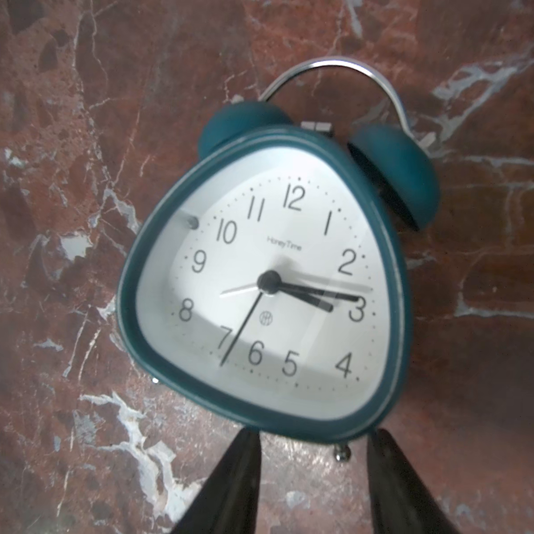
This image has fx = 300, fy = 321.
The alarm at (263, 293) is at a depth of 0.088 m.
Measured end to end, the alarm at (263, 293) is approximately 0.137 m.
